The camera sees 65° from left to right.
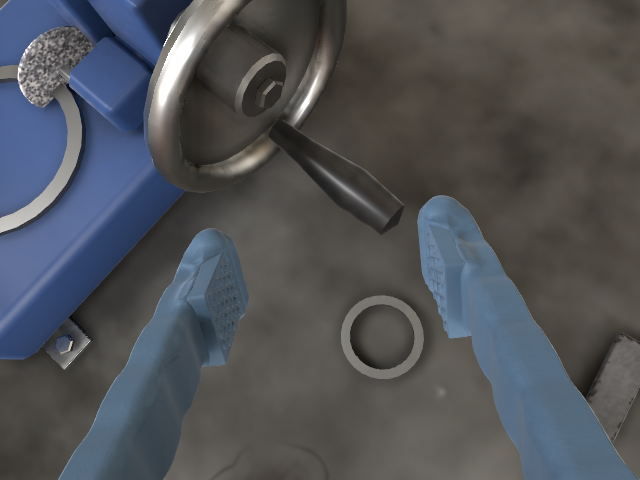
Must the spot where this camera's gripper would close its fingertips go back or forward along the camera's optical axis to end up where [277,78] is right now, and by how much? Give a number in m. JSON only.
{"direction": "forward", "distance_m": 0.037}

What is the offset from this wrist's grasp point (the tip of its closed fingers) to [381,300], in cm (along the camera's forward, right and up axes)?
(10.9, 3.1, -2.8)

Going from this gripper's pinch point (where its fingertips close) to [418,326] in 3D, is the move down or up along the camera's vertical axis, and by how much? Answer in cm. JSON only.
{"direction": "down", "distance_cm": 4.2}

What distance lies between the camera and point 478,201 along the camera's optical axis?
0.30 meters

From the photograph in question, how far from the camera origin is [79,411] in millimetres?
299

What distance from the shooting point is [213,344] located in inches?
5.85

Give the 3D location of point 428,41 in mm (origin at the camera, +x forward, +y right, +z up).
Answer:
(330, 71, 130)

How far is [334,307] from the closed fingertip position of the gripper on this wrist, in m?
0.12

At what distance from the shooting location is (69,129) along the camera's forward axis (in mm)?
283

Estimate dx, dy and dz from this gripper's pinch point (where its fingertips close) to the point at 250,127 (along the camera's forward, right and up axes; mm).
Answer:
(73, -38, 62)

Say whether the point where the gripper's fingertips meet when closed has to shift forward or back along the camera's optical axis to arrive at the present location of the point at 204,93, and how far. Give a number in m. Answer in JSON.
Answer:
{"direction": "forward", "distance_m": 0.044}

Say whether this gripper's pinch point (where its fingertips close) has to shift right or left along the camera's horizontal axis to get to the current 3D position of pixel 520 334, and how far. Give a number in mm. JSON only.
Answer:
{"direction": "right", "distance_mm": 39}

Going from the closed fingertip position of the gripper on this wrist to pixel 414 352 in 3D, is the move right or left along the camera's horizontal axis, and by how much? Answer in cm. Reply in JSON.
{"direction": "right", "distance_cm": 4.9}

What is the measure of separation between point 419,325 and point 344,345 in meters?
0.04

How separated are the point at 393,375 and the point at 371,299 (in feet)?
0.14

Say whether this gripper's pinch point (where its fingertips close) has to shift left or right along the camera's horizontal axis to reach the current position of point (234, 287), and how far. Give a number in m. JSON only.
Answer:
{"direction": "left", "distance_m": 0.033}

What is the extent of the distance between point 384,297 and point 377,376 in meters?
0.04

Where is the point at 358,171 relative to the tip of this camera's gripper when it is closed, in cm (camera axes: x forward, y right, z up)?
(5.8, 1.5, 3.8)

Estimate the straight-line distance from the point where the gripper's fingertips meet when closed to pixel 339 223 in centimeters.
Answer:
13.2

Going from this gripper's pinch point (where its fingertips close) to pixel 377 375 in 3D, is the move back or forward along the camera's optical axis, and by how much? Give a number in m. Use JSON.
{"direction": "forward", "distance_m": 0.100}
